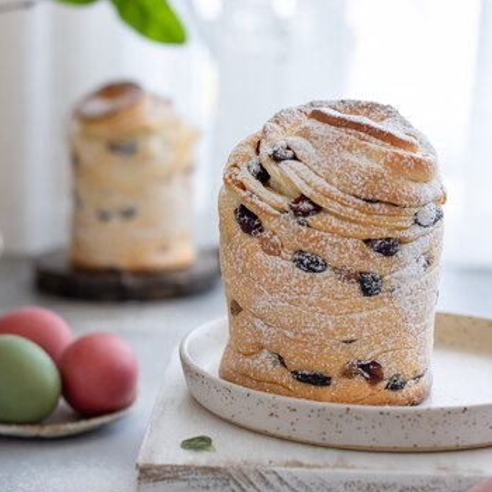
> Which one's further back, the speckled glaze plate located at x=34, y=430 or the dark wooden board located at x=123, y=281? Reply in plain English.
From the camera's viewpoint, the farther of the speckled glaze plate located at x=34, y=430 and the dark wooden board located at x=123, y=281 is the dark wooden board.
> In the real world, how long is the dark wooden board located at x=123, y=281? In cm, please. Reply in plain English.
The actual length of the dark wooden board located at x=123, y=281 is close to 14.4 centimeters.
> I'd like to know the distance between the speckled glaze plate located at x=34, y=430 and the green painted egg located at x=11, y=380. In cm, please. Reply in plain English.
The real-world distance between the speckled glaze plate located at x=34, y=430 and the green painted egg located at x=11, y=380 is approximately 3.6 centimeters.
